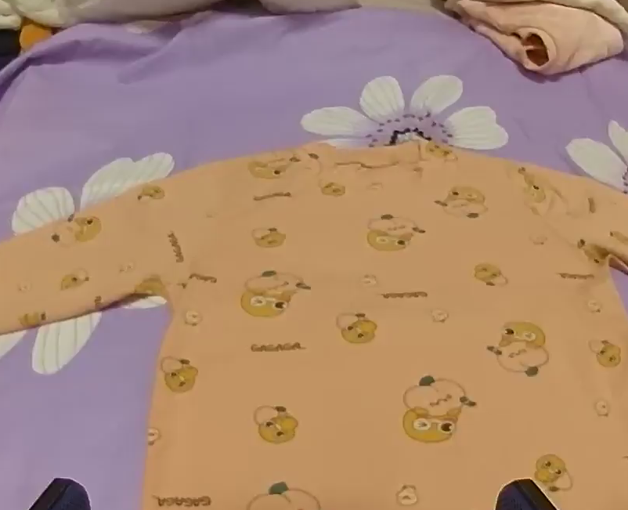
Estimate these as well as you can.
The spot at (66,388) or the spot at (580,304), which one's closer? spot at (66,388)
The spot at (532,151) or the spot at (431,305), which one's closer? spot at (431,305)
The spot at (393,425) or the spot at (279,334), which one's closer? spot at (393,425)
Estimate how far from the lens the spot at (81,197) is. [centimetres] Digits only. 44.1
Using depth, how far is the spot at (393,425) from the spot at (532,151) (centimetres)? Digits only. 36.6
